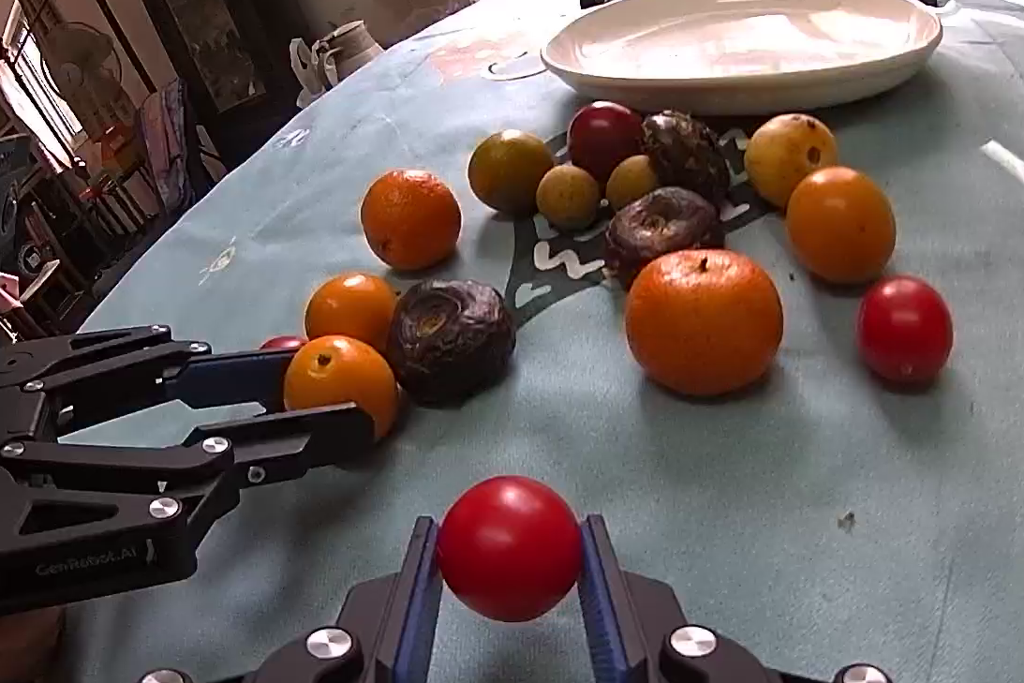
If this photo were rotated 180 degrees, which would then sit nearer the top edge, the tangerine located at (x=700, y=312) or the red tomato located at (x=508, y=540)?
The red tomato.
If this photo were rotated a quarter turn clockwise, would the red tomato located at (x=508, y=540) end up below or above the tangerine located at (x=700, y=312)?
Above.
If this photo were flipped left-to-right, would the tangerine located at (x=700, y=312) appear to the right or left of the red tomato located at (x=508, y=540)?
Left.
